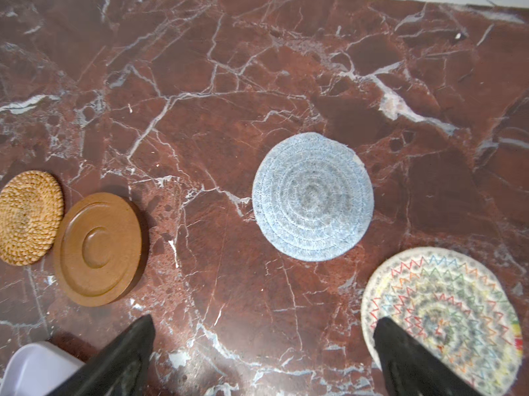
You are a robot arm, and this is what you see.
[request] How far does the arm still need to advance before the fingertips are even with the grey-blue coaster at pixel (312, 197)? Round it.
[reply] Looking down the gripper's axis, the fingertips are behind the grey-blue coaster by 5 inches.
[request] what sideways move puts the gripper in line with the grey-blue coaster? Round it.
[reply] The TCP must translate sideways to align with the grey-blue coaster, by 2 inches right.
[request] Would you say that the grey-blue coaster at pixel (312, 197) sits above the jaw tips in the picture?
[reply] Yes.
